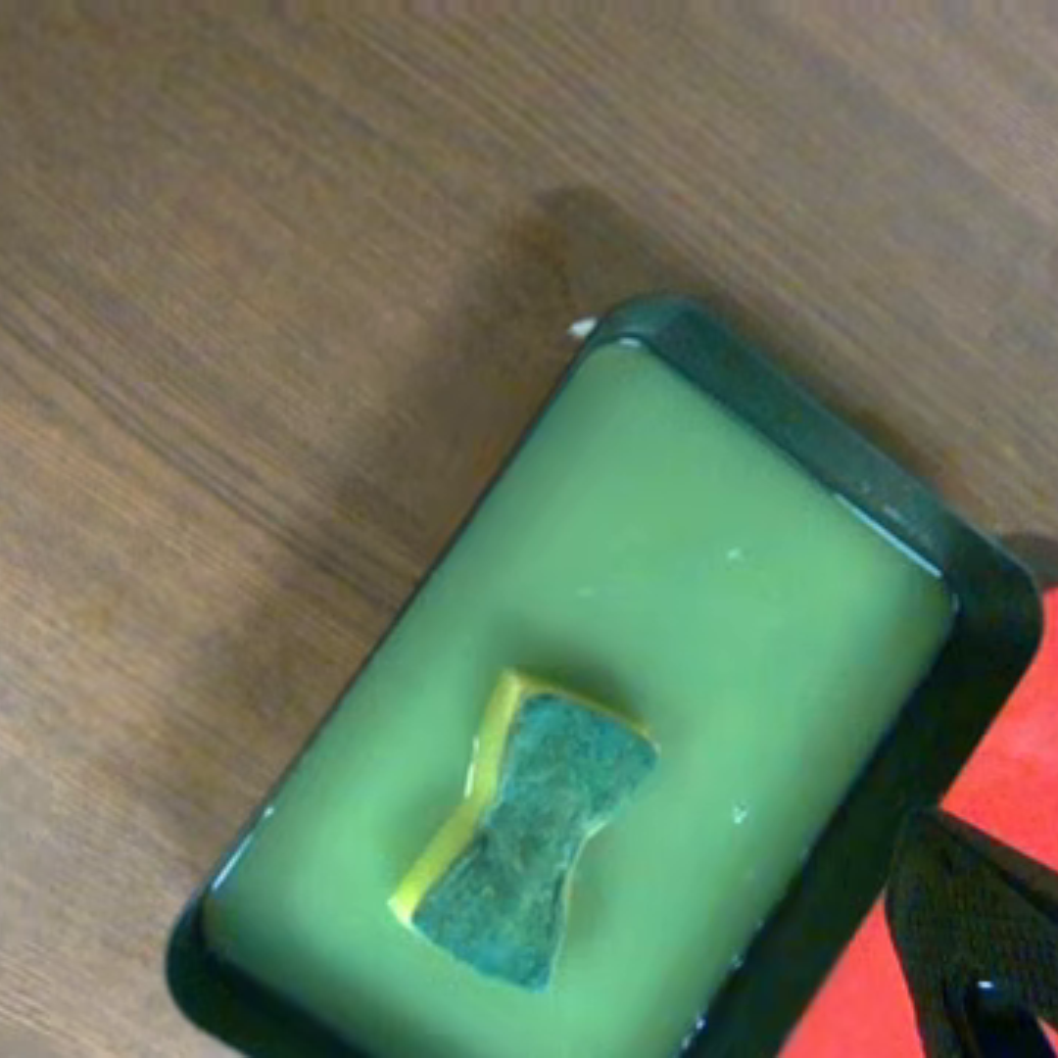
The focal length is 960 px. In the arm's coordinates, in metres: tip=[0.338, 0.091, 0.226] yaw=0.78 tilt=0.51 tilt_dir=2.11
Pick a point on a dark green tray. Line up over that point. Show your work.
Dark green tray: pixel (750, 653)
Going straight down, the gripper lands at: (335, 651)
Error right in the picture: about 0.150 m
Error up in the picture: about -0.001 m
Picture right, in the arm's axes = (cos(yaw), sin(yaw)) = (cos(0.78), sin(0.78)) = (0.711, 0.703)
Picture up, in the arm's axes = (-sin(yaw), cos(yaw)) = (-0.703, 0.711)
Move = error right * picture right + error up * picture up = 0.150 * (0.711, 0.703) + (-0.001) * (-0.703, 0.711) = (0.107, 0.105) m
New position = tip + move = (0.338, 0.091) + (0.107, 0.105) = (0.445, 0.196) m
Distance to move = sqrt(0.107^2 + 0.105^2) = 0.150 m
Lined up already (within 0.02 m)? 0.150 >= 0.02, so no
